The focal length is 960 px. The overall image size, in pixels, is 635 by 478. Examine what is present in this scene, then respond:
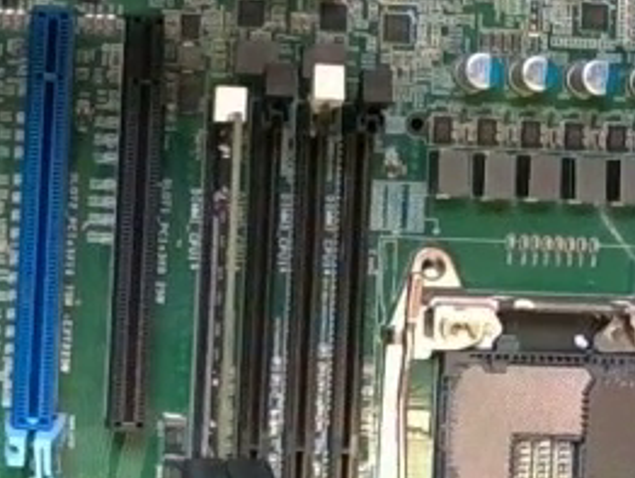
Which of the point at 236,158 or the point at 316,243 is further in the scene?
the point at 316,243

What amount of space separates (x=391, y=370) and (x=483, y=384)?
2.2 centimetres

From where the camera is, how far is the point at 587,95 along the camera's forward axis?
8.90 inches

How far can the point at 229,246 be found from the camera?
21.1 cm

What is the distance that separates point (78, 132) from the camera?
20.8 cm

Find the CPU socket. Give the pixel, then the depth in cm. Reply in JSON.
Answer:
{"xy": [556, 425], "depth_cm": 23.4}

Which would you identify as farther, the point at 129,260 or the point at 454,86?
the point at 454,86

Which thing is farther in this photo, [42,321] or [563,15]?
[563,15]

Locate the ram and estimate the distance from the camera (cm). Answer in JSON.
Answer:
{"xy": [221, 270], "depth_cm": 21.3}

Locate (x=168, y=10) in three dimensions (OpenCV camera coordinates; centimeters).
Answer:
(-3.3, -5.1, 21.0)

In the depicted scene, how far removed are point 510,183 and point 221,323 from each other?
0.234 ft

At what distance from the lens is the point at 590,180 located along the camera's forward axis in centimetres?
22.6

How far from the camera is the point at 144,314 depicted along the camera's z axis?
0.207 meters

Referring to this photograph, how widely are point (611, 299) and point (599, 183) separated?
0.028 meters

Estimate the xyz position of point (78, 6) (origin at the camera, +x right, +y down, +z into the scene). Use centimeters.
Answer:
(-5.3, -5.2, 20.6)

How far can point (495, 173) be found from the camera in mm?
221

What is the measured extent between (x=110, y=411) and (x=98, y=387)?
0.036ft

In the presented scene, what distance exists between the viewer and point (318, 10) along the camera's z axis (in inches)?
8.54

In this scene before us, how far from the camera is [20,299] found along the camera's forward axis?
19.9 centimetres
